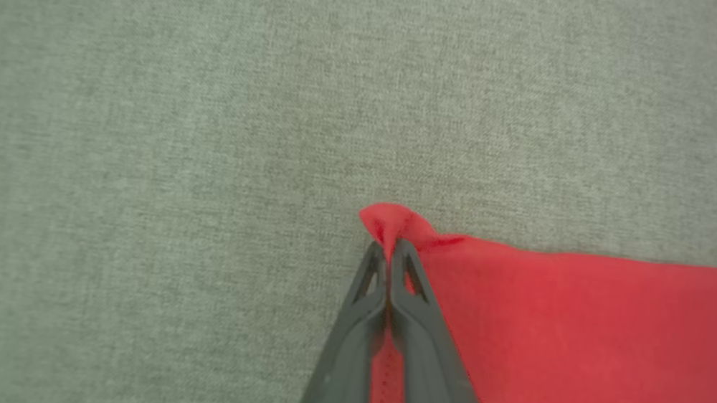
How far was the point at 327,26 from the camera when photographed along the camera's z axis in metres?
0.113

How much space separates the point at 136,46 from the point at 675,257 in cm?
18.1

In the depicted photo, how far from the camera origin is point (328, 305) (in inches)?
3.87

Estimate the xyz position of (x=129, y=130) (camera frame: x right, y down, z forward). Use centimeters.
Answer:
(-6.9, -2.1, 10.9)

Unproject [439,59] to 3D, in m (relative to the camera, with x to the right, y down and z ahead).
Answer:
(0.026, -0.045, 0.110)

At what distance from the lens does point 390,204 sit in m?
0.101

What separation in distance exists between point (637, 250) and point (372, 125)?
3.53 inches

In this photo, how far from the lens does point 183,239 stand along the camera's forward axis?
0.103 m

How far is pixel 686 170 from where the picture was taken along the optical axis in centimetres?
10.3

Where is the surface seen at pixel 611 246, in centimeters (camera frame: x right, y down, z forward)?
(7.7, 1.4, 9.9)

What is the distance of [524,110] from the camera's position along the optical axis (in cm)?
10.7

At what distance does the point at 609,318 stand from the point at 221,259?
0.115 meters

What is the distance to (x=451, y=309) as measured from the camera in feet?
0.319

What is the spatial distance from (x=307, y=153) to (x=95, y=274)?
0.229 feet

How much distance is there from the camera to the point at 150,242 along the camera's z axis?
103mm

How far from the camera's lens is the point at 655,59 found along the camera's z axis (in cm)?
11.1

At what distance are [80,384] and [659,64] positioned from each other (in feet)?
0.676

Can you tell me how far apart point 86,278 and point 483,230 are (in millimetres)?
115
